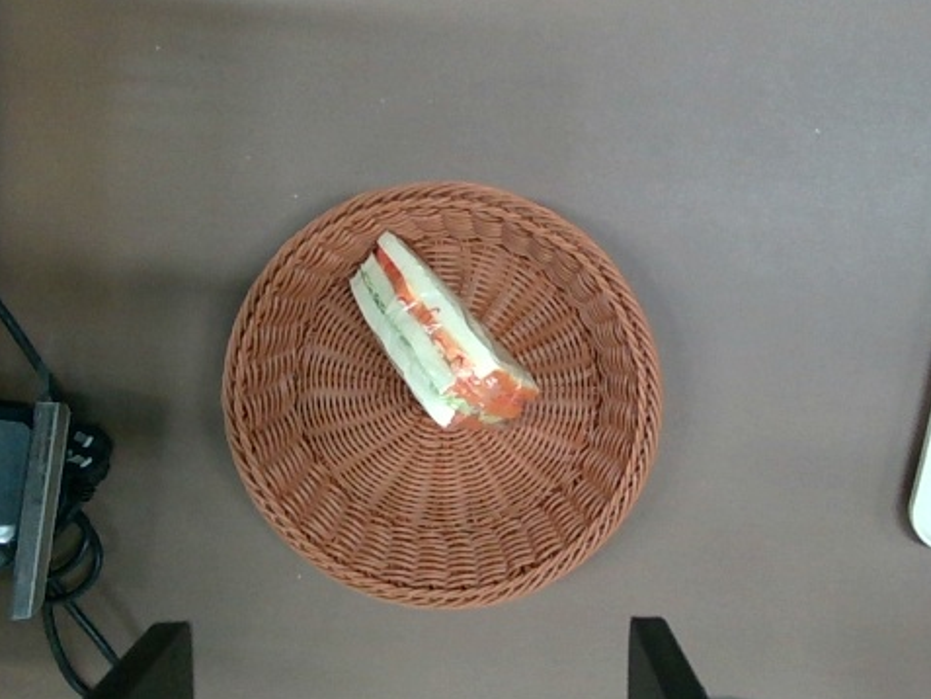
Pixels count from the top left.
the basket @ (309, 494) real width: 29.1 cm
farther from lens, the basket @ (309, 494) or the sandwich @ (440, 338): The basket
